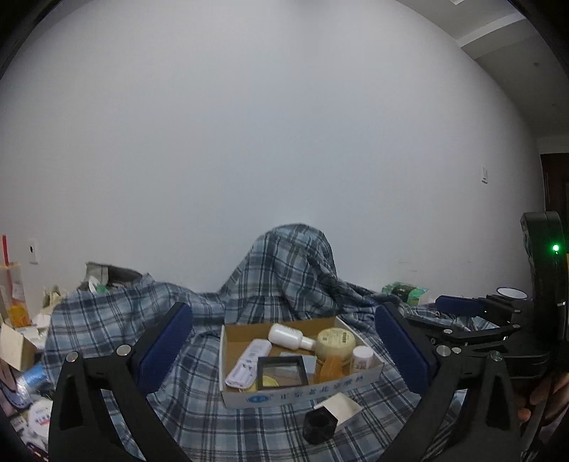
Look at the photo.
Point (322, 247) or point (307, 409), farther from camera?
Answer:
Point (322, 247) is the farther one.
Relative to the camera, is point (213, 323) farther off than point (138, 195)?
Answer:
Nope
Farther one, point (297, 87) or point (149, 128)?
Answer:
Point (297, 87), by depth.
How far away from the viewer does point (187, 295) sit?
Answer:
I'd say 436mm.
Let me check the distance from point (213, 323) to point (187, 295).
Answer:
approx 85mm
